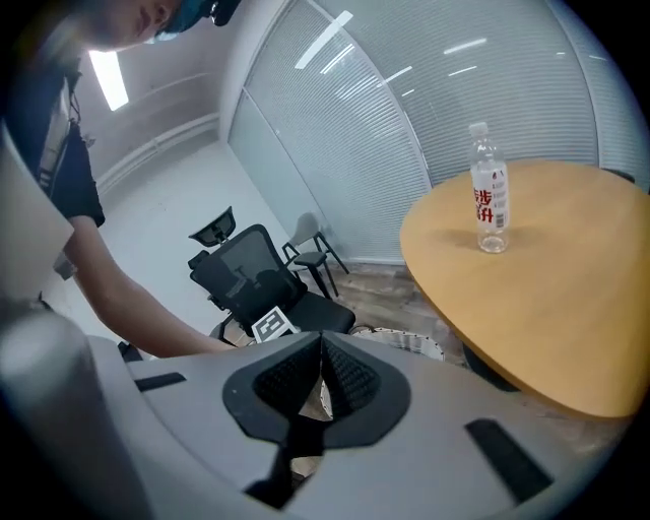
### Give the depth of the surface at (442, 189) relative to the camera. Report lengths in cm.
Approximately 51.4 centimeters.

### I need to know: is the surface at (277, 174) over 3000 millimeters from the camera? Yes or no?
no

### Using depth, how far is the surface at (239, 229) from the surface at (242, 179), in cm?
They're about 82.7 centimeters apart.

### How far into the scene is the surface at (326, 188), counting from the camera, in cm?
I'd estimate 140.3 centimeters.

